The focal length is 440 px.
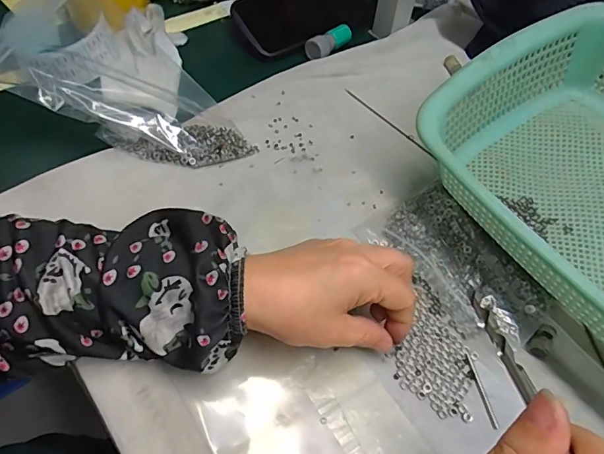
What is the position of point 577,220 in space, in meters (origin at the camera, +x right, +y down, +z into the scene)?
(0.221, -0.005, 0.351)

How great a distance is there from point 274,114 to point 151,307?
252 millimetres

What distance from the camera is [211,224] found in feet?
0.874

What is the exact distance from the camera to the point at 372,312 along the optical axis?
0.292 meters

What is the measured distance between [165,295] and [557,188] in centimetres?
32.4

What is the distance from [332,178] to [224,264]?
0.173 metres

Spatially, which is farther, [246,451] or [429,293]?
[429,293]

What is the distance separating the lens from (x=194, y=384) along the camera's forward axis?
28.3cm

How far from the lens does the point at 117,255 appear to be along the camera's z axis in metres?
0.248

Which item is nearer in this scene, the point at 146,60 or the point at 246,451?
the point at 246,451

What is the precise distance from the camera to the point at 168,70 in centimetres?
46.4

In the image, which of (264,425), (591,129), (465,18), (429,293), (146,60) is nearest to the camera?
(264,425)

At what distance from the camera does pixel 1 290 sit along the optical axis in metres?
0.238

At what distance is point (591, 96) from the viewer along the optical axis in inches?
15.76

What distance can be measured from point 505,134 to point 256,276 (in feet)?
0.919

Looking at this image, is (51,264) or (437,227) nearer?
(51,264)

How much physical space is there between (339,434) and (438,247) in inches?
6.37

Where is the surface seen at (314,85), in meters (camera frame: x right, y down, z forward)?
(0.013, -0.150, 0.465)

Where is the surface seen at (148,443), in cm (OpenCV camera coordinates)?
(-9.0, 12.6, 25.7)

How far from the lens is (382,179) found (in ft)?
1.291

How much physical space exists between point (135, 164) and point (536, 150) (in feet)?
1.157

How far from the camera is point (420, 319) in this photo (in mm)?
317

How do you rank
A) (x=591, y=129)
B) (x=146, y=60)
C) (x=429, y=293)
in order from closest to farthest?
(x=429, y=293)
(x=591, y=129)
(x=146, y=60)
